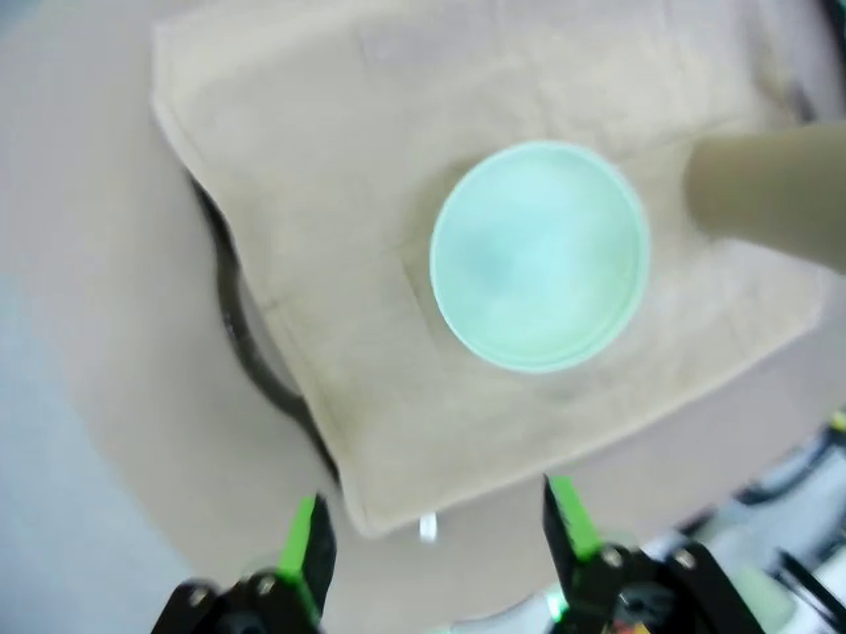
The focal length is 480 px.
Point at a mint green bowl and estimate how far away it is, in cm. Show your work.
Position in the image: (538, 258)
Edges: (539, 141), (539, 371)
Size in the image = 371 − 141 = 230 px
True size ≈ 13.0 cm
Distance from the camera = focal length × true size ÷ size in the image = 480 × 13.0 ÷ 230 = 27.1 cm
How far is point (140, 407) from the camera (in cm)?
27.1
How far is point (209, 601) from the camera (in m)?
0.089
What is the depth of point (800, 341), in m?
0.351
